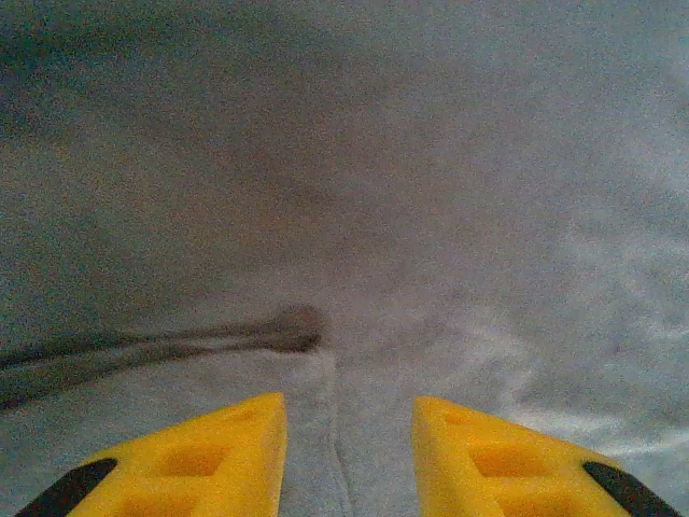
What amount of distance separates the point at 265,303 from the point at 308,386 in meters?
0.03

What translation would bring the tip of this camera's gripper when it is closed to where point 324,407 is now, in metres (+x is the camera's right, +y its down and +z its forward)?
(-0.007, 0.012, 0.040)

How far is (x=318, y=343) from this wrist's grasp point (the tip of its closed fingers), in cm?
3.9

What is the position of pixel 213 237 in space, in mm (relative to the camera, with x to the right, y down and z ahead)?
(-36, -7, 119)

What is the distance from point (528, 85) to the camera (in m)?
0.14

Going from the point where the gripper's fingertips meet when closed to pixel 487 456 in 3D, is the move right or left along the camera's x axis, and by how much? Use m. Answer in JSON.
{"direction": "right", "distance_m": 0.023}

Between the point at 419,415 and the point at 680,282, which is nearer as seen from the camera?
the point at 419,415

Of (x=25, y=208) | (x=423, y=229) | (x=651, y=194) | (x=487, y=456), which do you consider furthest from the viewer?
(x=651, y=194)

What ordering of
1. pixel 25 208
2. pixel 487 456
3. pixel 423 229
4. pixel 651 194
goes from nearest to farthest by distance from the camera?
pixel 487 456
pixel 25 208
pixel 423 229
pixel 651 194

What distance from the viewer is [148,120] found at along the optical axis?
0.366 ft

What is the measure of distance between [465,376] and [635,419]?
86 mm

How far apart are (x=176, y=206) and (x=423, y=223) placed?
75 mm

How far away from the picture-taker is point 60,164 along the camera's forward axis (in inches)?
4.20

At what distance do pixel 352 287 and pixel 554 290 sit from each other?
7.8 centimetres

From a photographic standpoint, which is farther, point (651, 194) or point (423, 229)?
point (651, 194)

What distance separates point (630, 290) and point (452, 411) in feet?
0.41

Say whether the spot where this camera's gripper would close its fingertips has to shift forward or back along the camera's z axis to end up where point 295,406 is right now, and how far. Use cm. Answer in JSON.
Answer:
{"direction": "forward", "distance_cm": 3.7}

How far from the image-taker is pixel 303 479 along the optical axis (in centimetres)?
13.4

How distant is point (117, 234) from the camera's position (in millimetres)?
112

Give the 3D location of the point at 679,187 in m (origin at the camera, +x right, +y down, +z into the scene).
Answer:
(0.135, -0.029, 0.169)

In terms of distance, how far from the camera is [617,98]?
0.510 feet

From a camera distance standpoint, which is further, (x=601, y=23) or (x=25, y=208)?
(x=601, y=23)

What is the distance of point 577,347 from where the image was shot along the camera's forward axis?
0.16m

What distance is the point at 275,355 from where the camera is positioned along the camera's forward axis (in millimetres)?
127

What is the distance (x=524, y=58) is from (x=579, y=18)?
0.03m

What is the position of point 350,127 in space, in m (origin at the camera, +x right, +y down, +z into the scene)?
(0.002, -0.040, 0.128)

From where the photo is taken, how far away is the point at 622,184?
16.0 centimetres
